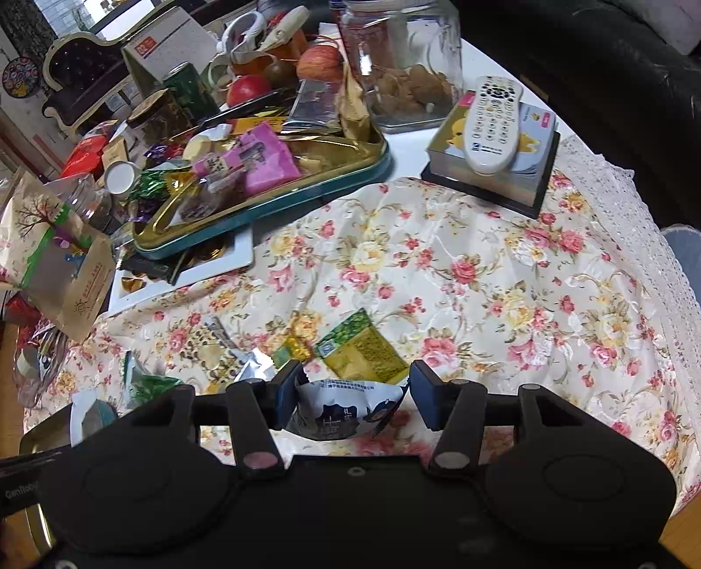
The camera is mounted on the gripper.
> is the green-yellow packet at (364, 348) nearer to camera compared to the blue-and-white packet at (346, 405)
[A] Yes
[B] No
[B]
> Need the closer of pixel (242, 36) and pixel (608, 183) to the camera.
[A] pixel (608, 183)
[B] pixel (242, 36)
[A]
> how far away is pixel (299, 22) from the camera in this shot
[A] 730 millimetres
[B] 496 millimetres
[B]
